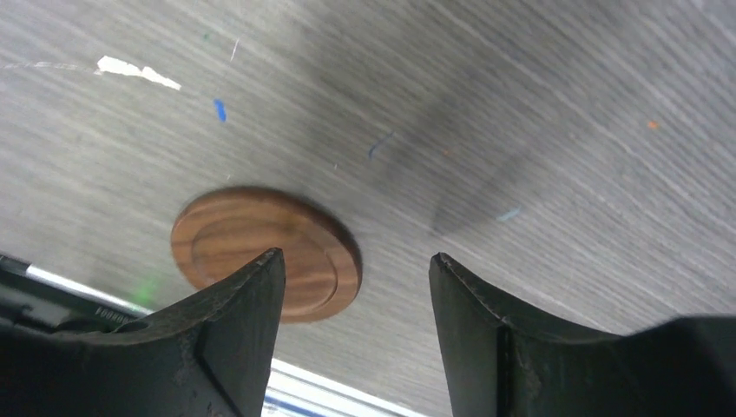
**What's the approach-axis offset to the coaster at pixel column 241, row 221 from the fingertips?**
0.017 m

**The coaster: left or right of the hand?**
Left

